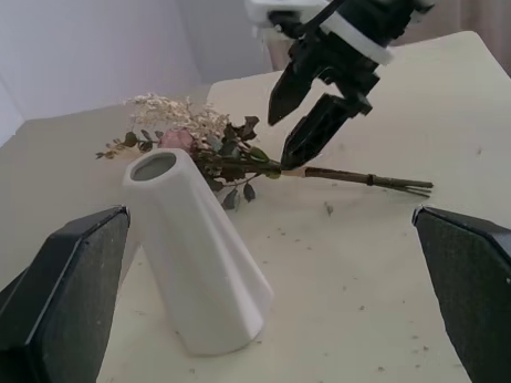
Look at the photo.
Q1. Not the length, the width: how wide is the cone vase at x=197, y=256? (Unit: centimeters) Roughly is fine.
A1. 6cm

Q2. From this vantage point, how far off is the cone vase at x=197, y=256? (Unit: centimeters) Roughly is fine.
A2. 28cm

